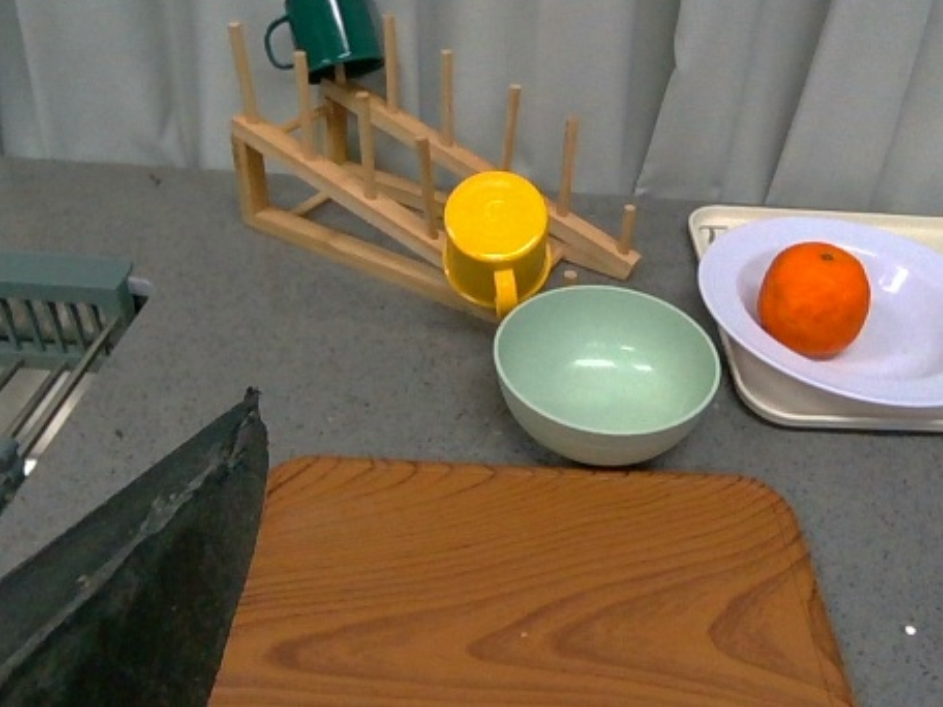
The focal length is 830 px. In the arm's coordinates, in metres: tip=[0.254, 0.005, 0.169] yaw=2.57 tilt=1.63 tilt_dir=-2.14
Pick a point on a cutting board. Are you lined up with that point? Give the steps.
Cutting board: at (530, 600)
Spot straight below the gripper: below the picture
Offset right in the picture ≈ -0.003 m
Offset up in the picture ≈ 0.211 m
Picture right, in the arm's axes = (cos(yaw), sin(yaw)) = (cos(2.57), sin(2.57)) = (-0.841, 0.541)
Picture up, in the arm's axes = (-sin(yaw), cos(yaw)) = (-0.541, -0.841)
Move = offset right * picture right + offset up * picture up = -0.003 * (-0.841, 0.541) + 0.211 * (-0.541, -0.841) = (-0.112, -0.179) m
New position = tip + move = (0.254, 0.005) + (-0.112, -0.179) = (0.142, -0.174) m
Distance to move = sqrt((-0.112)^2 + (-0.179)^2) = 0.211 m
Lined up (within 0.02 m)? 0.211 >= 0.02, so no
